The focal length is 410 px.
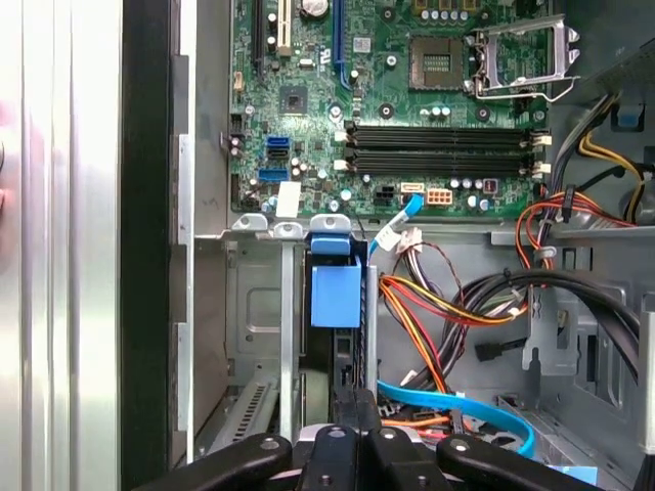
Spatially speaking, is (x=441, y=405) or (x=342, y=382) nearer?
(x=342, y=382)

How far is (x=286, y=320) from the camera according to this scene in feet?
0.587

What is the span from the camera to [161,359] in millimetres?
160

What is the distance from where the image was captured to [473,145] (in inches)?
12.18

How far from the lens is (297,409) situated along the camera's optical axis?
0.183m

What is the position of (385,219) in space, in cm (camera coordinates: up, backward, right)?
(2.5, -32.3, 4.6)

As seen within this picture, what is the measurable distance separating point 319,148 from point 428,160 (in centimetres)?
8.4

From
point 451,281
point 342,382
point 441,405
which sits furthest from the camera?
point 451,281

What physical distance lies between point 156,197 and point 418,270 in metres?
0.201

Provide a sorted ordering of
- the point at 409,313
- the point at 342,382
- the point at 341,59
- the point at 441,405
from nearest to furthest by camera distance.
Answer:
the point at 342,382
the point at 441,405
the point at 409,313
the point at 341,59

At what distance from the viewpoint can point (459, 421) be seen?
174 millimetres

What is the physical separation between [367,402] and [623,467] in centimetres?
19.4

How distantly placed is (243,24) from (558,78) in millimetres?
240

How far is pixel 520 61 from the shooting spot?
1.030ft

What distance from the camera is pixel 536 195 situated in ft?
1.038

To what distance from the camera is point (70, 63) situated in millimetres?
330

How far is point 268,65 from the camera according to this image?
0.313 m

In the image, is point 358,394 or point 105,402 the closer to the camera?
point 358,394

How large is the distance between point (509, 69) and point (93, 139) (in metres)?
0.340

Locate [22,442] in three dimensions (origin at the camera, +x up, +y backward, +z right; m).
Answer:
(-0.161, -0.337, -0.257)

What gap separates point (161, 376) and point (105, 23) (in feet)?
1.029

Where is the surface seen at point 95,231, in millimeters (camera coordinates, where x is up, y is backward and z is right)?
(16, -334, -193)

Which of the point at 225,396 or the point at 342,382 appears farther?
the point at 225,396
